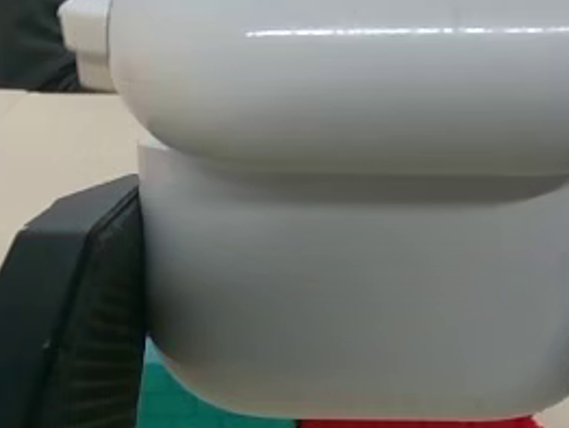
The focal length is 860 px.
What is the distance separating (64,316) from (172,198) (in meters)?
0.020

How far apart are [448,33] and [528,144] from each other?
0.50 inches

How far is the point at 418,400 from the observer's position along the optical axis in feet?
0.298

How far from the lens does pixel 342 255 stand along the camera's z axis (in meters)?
0.086

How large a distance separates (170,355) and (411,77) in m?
0.042

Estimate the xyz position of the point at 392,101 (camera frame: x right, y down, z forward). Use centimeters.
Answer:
(1.0, -1.0, 7.5)

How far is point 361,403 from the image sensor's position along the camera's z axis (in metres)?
0.092

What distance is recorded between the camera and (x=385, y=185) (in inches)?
3.27

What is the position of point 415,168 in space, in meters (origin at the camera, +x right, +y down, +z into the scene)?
(0.012, -0.004, 0.080)

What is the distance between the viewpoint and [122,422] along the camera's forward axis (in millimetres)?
83

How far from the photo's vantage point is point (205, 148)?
0.080 m

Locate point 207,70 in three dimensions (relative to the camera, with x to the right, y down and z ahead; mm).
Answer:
(-7, -13, 76)

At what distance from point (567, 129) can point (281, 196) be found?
0.092ft

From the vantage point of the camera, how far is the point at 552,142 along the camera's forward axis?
7.6 cm

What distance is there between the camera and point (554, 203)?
0.269 ft

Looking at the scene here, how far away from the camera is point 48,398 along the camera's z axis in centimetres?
6.5

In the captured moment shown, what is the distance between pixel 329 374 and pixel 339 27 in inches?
1.47
